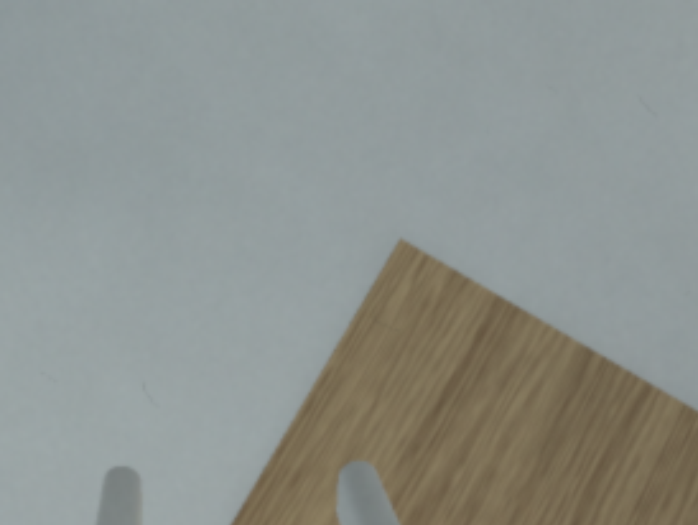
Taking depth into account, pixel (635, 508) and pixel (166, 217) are 0.196 m apart.
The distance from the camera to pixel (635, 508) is 0.288 m.
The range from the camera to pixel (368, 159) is 0.306 m.
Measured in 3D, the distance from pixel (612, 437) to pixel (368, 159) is 0.134 m.
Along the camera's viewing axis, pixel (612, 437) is 0.294 m out.
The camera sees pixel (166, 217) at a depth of 0.283 m.
